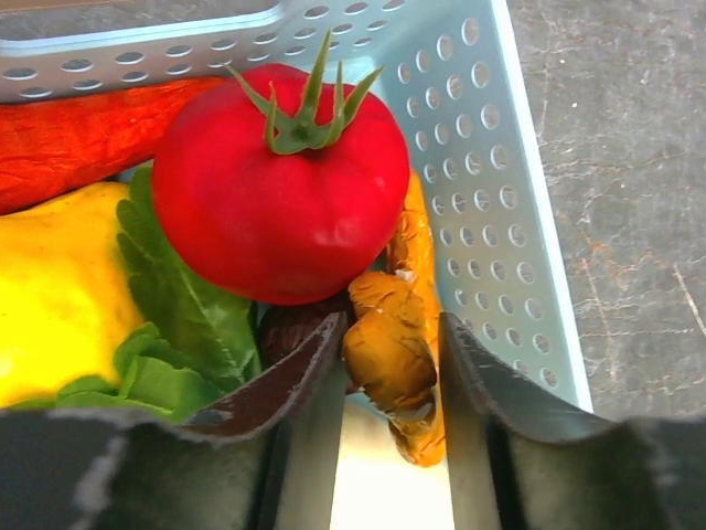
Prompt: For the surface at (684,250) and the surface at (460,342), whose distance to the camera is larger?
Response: surface at (684,250)

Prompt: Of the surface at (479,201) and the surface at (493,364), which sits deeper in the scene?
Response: surface at (479,201)

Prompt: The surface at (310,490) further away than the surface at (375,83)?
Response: nope

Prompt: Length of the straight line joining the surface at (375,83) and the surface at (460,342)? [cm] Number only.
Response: 14.9

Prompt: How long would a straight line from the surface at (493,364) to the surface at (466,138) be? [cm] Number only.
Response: 10.8

